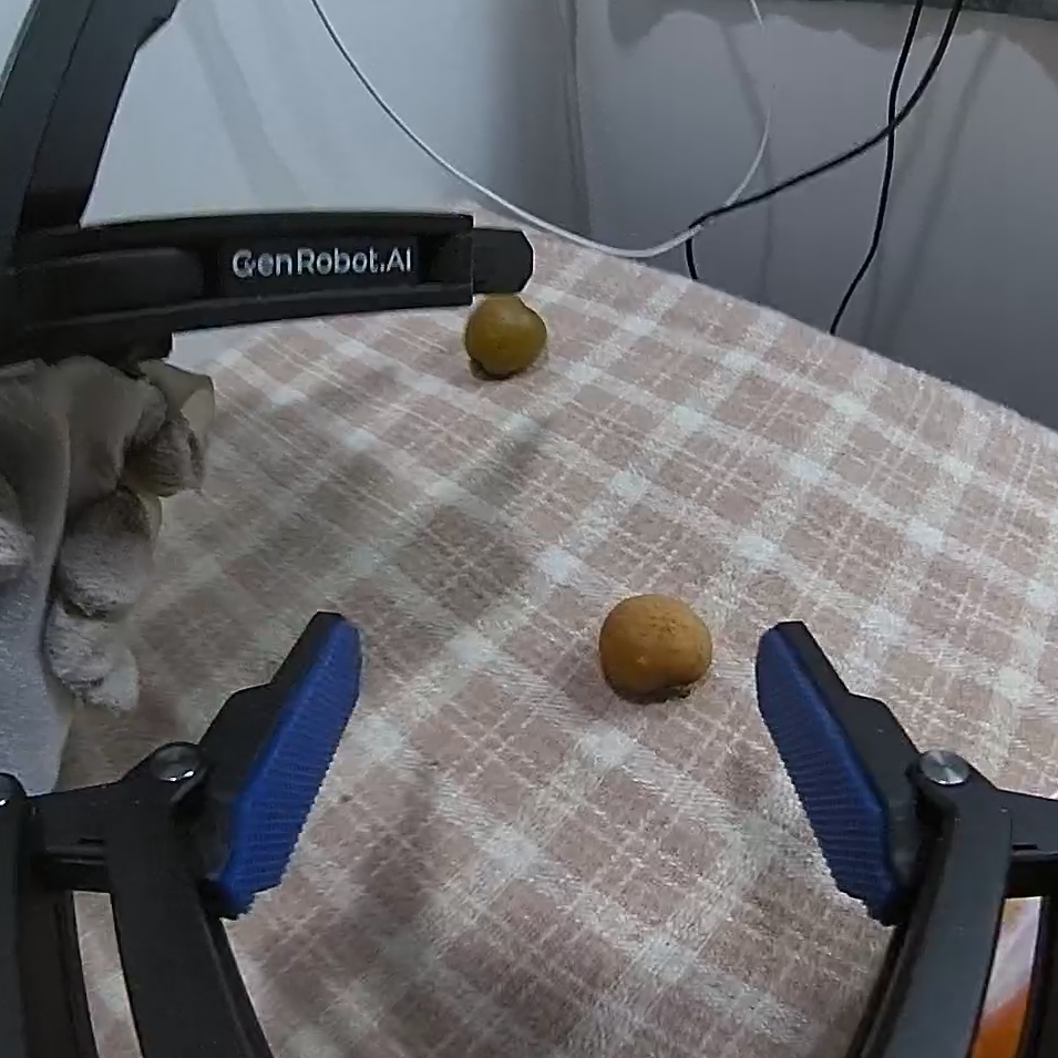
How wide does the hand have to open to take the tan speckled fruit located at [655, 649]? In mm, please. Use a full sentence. From the image, the width of the tan speckled fruit located at [655, 649] is estimated at 30 mm.
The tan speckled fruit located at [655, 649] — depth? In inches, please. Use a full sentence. Looking through the camera, the tan speckled fruit located at [655, 649] is about 6.7 in away.
